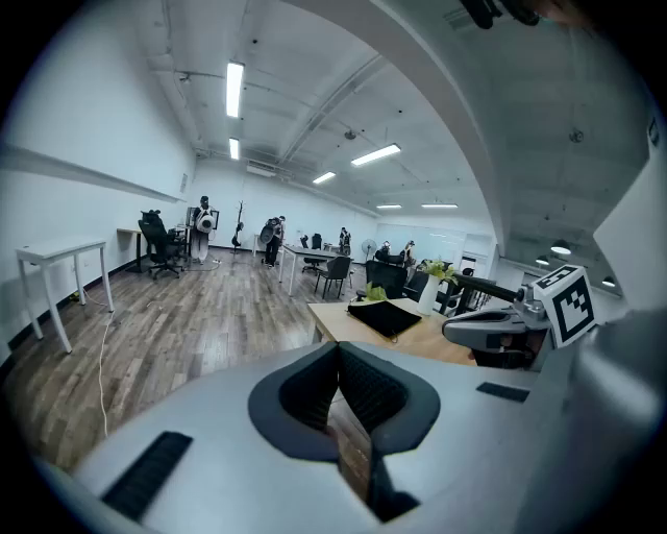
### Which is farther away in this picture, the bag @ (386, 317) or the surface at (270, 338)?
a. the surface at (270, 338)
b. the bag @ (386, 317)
a

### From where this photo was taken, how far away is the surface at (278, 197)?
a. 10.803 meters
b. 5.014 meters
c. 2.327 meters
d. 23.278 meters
b

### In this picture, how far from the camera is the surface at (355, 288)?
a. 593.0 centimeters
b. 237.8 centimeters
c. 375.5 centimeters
c

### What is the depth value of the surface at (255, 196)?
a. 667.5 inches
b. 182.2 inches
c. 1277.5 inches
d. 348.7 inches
b

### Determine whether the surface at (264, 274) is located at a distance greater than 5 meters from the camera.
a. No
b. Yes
a

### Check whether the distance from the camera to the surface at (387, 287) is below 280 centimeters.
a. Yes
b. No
a

